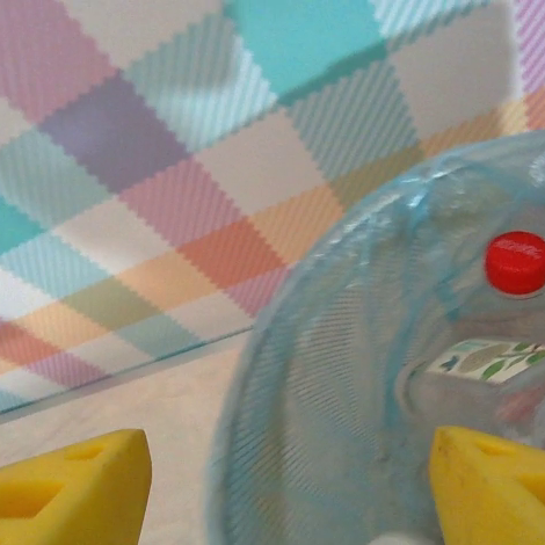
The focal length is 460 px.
[INFO] the light-blue bag at pixel column 298, row 384 forward offset from the jaw tips along the gripper's pointing direction: 115mm.
[INFO] the red-capped bottle at pixel column 518, row 264 horizontal side vs hand: Right.
[INFO] end effector lateral offset to the light-blue bag at pixel column 298, row 384: 7mm right.
[INFO] gripper advance needed to reach the red-capped bottle at pixel column 518, row 264: 132mm.
